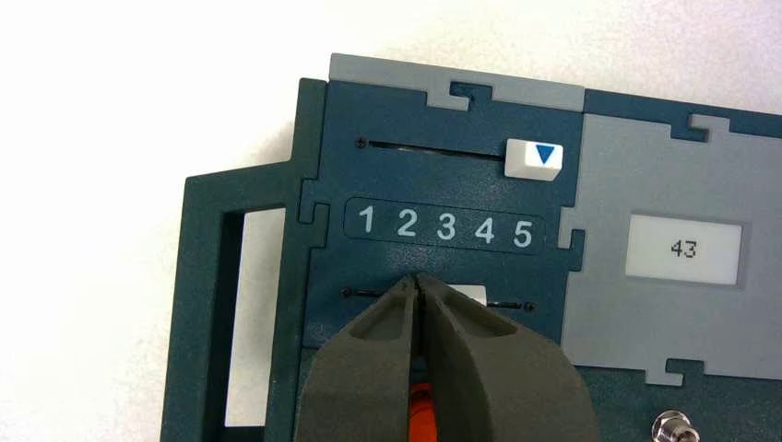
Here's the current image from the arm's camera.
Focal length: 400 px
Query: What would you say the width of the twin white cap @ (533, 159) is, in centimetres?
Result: 1.9 centimetres
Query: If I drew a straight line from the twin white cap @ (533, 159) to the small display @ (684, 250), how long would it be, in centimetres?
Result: 8.0 centimetres
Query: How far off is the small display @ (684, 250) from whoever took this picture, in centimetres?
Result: 16.0 centimetres
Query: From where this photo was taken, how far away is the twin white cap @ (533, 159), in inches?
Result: 5.4 inches
